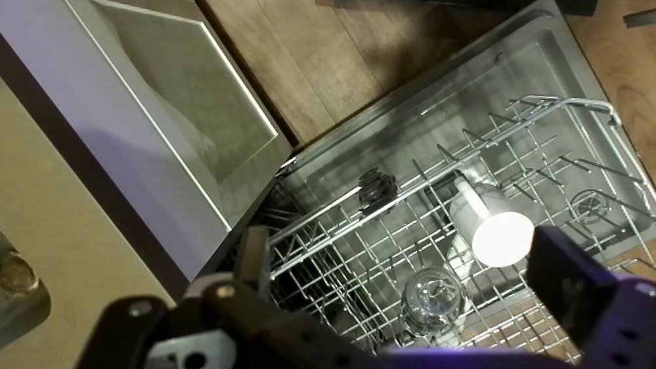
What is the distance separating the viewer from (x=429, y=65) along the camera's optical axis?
1239 millimetres

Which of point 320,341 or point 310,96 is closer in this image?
point 320,341

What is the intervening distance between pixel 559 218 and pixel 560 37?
1.295 ft

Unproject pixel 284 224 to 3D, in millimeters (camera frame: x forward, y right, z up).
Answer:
(1102, -102, -92)

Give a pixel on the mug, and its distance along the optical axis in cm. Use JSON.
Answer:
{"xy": [500, 238], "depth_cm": 62.1}

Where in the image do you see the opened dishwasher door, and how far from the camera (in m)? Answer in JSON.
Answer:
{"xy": [538, 61], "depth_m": 1.034}

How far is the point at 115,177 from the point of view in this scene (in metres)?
0.451

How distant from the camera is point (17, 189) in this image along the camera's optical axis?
0.408 metres

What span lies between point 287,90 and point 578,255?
1.175 metres

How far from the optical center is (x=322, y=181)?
3.838ft

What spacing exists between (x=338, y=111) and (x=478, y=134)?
1.197ft

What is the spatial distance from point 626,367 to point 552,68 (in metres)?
1.074

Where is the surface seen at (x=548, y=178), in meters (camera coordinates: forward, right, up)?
(1.074, 0.483, 0.013)

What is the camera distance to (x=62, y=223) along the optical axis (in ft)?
1.359

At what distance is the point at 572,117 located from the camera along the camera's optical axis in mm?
1034

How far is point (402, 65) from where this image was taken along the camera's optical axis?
1.238 metres

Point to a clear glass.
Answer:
(432, 300)

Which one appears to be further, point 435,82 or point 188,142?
point 435,82

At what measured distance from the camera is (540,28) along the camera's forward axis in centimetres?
99.2

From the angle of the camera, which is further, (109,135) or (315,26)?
(315,26)
